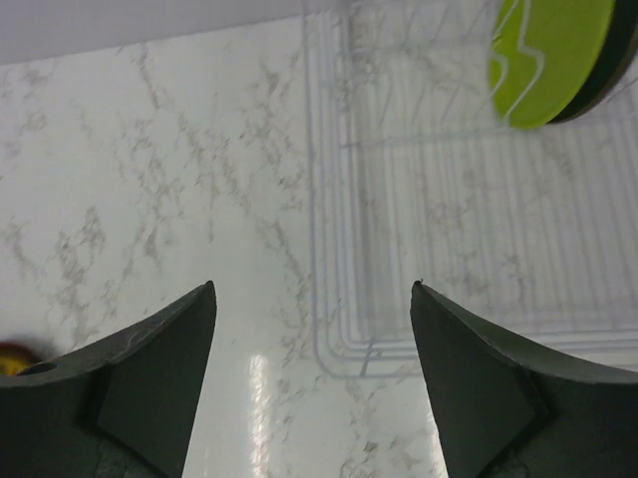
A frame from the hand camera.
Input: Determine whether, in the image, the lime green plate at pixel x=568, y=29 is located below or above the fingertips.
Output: Above
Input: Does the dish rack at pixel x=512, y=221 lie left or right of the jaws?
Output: Right
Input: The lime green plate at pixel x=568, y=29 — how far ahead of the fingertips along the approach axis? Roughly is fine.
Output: Around 9 inches
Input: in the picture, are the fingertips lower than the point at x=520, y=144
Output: Yes
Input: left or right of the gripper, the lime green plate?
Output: Right
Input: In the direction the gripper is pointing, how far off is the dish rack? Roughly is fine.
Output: Around 7 inches
